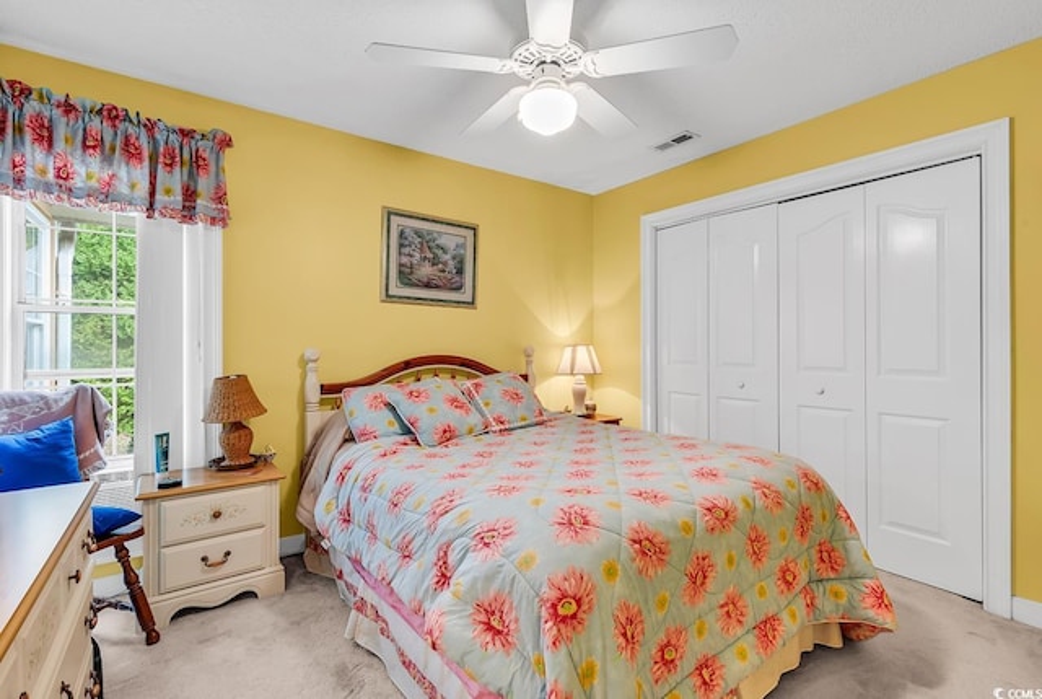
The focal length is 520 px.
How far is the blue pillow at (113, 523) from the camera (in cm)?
212.5
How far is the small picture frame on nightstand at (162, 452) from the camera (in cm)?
248.4
